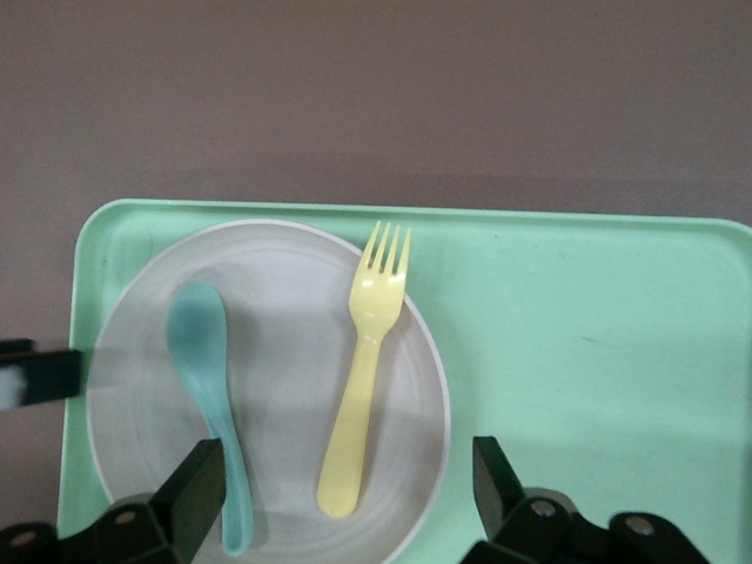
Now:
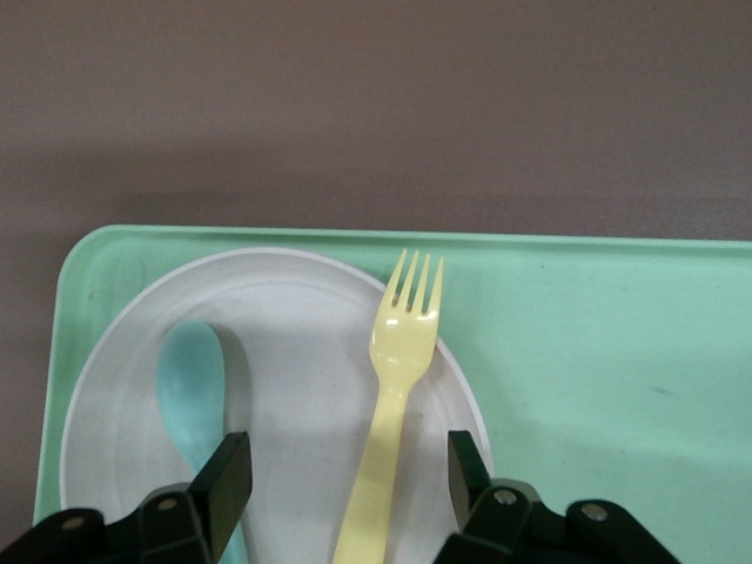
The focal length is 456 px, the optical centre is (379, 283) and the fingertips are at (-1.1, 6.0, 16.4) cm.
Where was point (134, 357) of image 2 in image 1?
[146, 315]
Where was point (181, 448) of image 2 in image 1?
[191, 390]
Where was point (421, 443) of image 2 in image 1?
[392, 383]
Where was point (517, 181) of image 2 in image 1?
[477, 163]
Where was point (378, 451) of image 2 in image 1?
[356, 391]
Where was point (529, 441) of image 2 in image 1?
[482, 382]
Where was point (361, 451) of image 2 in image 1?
[342, 391]
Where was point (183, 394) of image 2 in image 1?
[191, 346]
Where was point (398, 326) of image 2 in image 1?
[373, 285]
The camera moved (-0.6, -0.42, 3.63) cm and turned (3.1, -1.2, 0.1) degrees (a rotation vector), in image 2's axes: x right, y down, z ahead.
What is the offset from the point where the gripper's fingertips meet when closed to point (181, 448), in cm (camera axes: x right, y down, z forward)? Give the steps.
Match in image 1: (191, 390)
Lens distortion: small
Corrected for the turn = (191, 390) rotated by (-3.1, 1.2, -0.1) degrees = (200, 416)
Parallax in y = 416 - 448 = -32 px
Pixels from centre = 416 - 283 = 133 px
Depth = (focal length * move down - pixels from centre * move ahead) / parallax = (456 * (-0.42) - 133 * 3.63) / (-32) = (-191.52 - 482.79) / (-32) = -674.31 / (-32) = 21.1 cm
Right of the camera = (x - centre x) * depth / focal length = (181 - 379) * 21.1 / 456 = -9.2 cm
Down from the camera = (y - centre y) * depth / focal length = (448 - 283) * 21.1 / 456 = 7.6 cm
Offset = (right, down, depth) - fingertips = (-9.2, 7.6, 21.1) - (-1.1, 6.0, 16.4) = (-8.1, 1.6, 4.7) cm
Between the fingers? no
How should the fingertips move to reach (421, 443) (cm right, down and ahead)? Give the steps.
Match in image 1: (392, 383)
Lens distortion: small
Corrected for the turn = (392, 383) rotated by (-3.1, 1.2, -0.1) degrees = (402, 409)
Parallax in y = 409 - 443 = -34 px
Pixels from centre = 409 - 283 = 126 px
Depth = (focal length * move down - pixels from centre * move ahead) / parallax = (456 * (-0.42) - 126 * 3.63) / (-34) = (-191.52 - 457.38) / (-34) = -648.9 / (-34) = 19.1 cm
Right of the camera = (x - centre x) * depth / focal length = (421 - 379) * 19.1 / 456 = 1.8 cm
Down from the camera = (y - centre y) * depth / focal length = (443 - 283) * 19.1 / 456 = 6.7 cm
Offset = (right, down, depth) - fingertips = (1.8, 6.7, 19.1) - (-1.1, 6.0, 16.4) = (2.9, 0.7, 2.7) cm
Between the fingers? no
